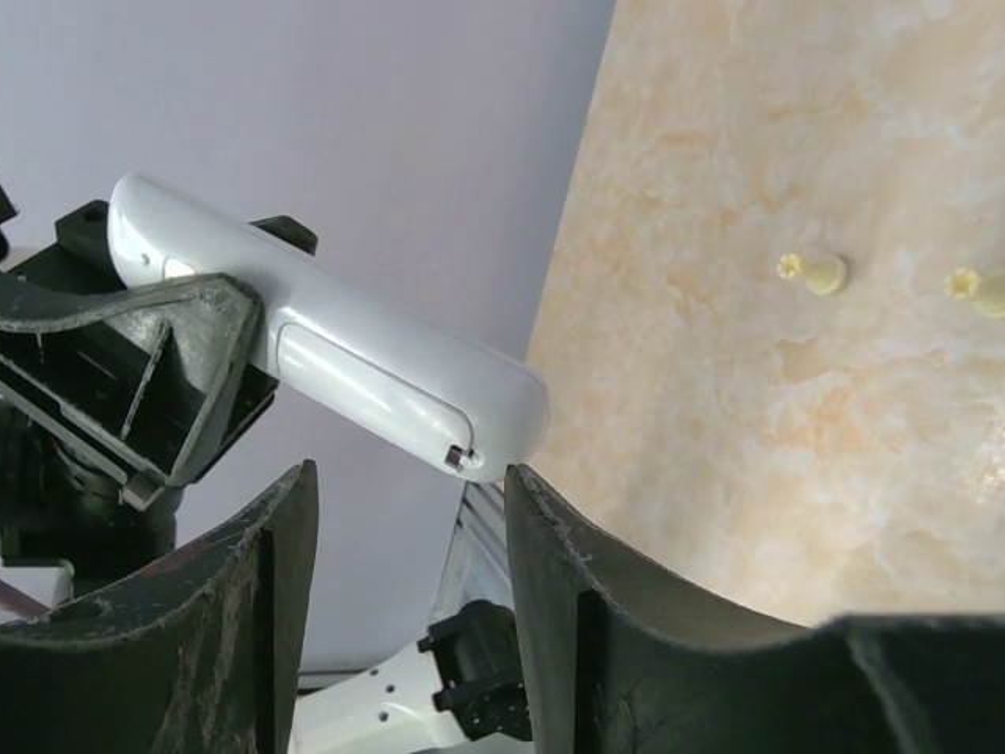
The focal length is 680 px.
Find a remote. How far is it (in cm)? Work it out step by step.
Location: (368, 363)
Edges: (108, 226), (536, 444)
Span in the image = sqrt((536 - 108)**2 + (444 - 226)**2) = 480 px
Real span ~ 13.6 cm
Distance = focal length * real span / span in the image = 680 * 13.6 / 480 = 19.3 cm
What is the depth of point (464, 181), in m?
0.699
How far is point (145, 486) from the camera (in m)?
0.224
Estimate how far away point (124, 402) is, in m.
0.224
